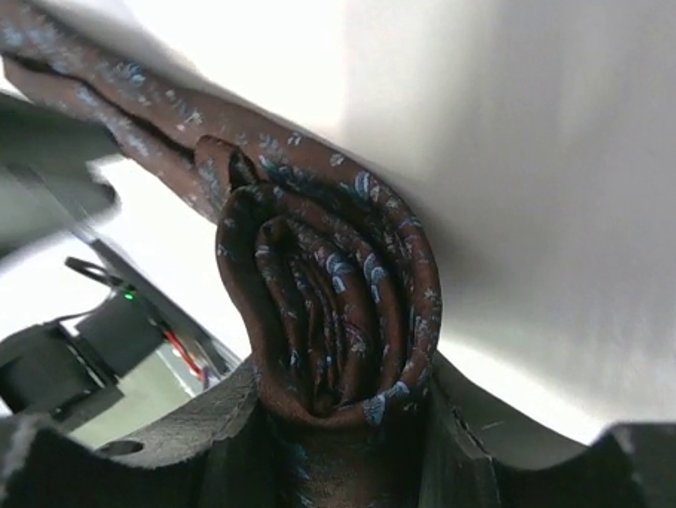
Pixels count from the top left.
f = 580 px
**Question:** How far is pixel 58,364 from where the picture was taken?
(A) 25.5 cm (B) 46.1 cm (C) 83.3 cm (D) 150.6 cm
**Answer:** B

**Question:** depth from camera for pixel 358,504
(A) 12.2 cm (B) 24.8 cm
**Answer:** A

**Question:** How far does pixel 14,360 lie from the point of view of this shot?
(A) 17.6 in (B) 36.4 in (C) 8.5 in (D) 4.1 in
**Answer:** A

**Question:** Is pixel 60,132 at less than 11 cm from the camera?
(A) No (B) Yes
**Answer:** A

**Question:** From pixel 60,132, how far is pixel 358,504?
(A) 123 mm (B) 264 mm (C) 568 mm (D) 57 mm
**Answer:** A

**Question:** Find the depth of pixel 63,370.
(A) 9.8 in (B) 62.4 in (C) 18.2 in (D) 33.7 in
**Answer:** C

